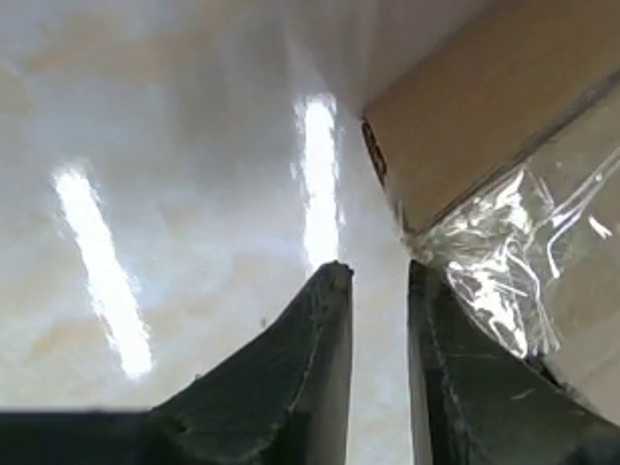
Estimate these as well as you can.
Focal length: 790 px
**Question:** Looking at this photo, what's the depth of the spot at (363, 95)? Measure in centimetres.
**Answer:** 16.0 centimetres

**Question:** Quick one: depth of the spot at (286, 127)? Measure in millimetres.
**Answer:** 157 millimetres

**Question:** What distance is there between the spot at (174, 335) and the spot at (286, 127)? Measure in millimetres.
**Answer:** 61 millimetres

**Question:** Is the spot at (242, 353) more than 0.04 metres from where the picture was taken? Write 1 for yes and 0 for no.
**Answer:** 1

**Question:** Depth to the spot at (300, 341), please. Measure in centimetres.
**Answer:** 10.5 centimetres

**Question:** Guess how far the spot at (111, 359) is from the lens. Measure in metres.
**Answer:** 0.186 metres

